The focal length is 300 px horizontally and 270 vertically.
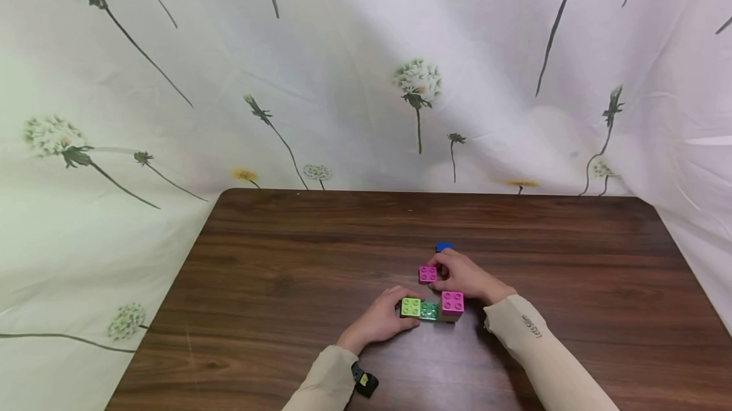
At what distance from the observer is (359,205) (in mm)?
706

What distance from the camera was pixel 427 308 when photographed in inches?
20.98

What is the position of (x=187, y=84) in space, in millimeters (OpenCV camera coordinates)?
(-282, -212, 479)

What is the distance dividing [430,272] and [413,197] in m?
0.20

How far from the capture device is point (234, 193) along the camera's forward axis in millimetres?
770

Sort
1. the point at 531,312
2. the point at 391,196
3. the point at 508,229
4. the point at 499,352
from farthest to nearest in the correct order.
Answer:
the point at 391,196, the point at 508,229, the point at 499,352, the point at 531,312

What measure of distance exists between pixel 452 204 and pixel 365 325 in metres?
0.35

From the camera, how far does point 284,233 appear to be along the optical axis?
2.232 feet

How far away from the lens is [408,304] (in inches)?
20.47

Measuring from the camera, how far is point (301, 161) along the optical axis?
2.118 feet

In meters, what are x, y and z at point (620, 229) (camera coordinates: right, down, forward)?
(0.517, 0.055, 0.608)

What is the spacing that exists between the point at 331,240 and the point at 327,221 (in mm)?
56

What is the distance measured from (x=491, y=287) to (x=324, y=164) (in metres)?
0.41

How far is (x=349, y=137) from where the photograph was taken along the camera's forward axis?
22.69 inches

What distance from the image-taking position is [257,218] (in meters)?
0.72

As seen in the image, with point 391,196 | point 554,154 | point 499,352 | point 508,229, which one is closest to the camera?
point 499,352

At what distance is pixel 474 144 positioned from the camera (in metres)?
0.49

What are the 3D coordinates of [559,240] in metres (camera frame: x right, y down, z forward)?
(0.391, 0.079, 0.608)

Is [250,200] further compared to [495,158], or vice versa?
[250,200]

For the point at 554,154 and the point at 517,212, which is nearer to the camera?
the point at 554,154

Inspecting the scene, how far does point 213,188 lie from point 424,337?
57.4cm

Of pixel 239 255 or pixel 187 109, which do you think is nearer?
pixel 187 109

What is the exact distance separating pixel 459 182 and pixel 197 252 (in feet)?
1.97
